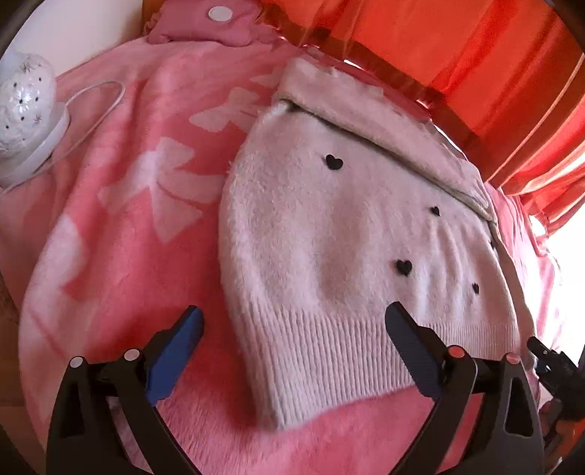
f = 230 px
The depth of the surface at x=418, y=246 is 22.1cm.
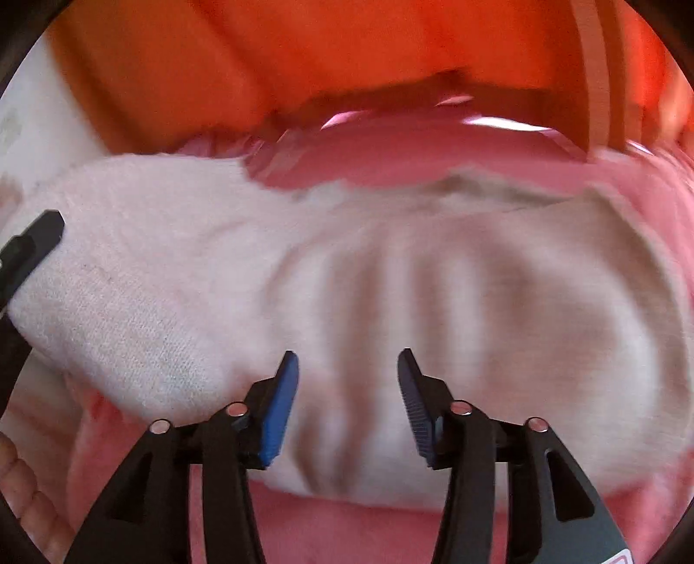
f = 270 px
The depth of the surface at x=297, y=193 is 30.4cm.
